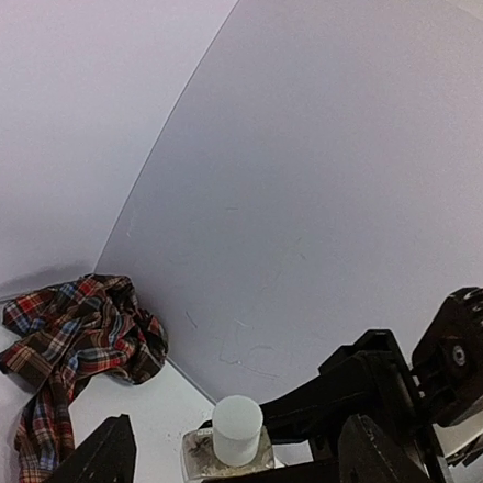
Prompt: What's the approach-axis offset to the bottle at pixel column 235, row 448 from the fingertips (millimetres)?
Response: Measured along the approach axis, the fingertips are short of the bottle at pixel column 235, row 448 by 10 millimetres.

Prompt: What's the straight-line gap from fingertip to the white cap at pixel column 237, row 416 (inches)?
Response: The gap between the jaw tips and the white cap at pixel column 237, row 416 is about 0.6 inches.

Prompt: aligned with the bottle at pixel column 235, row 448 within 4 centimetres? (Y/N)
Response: Y

